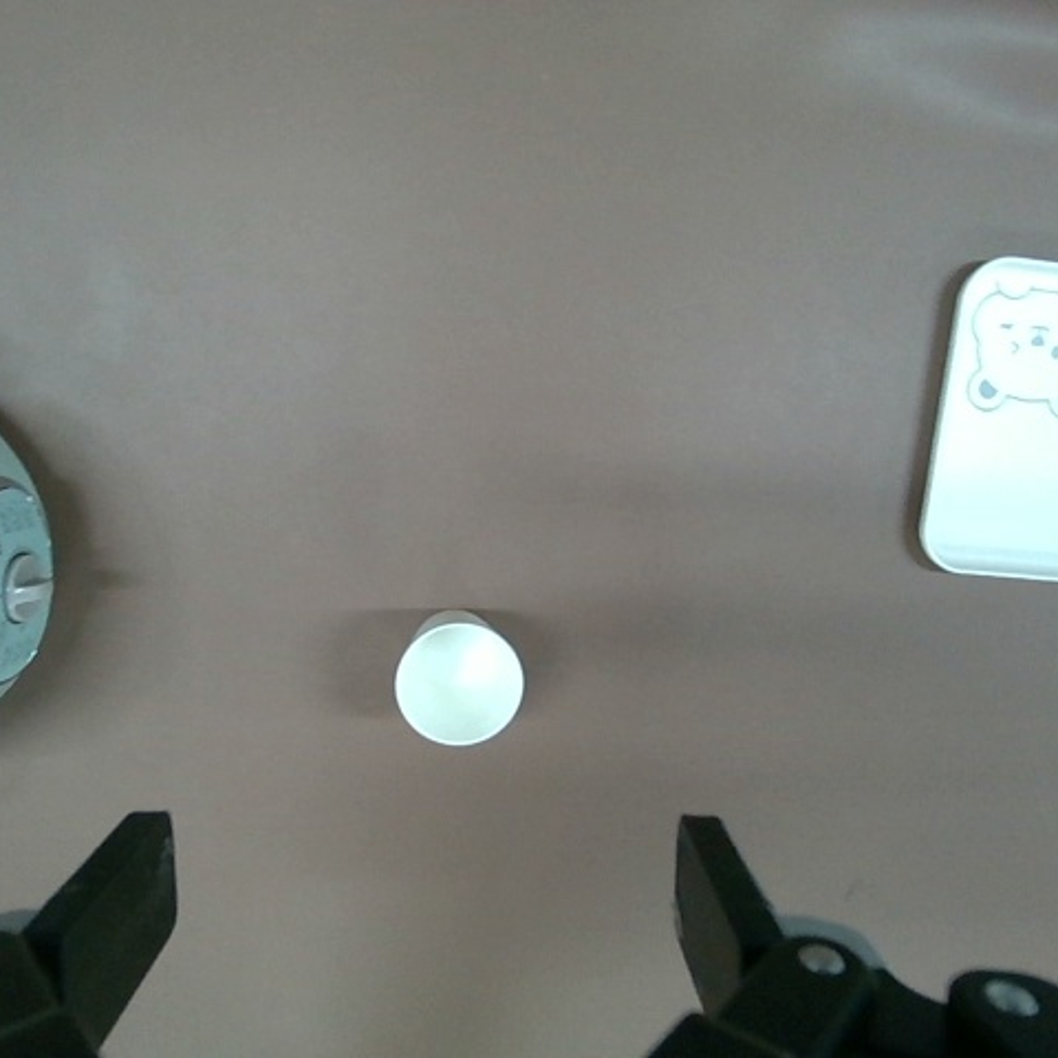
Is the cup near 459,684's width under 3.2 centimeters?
No
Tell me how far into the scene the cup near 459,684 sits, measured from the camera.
Its depth is about 0.52 meters.
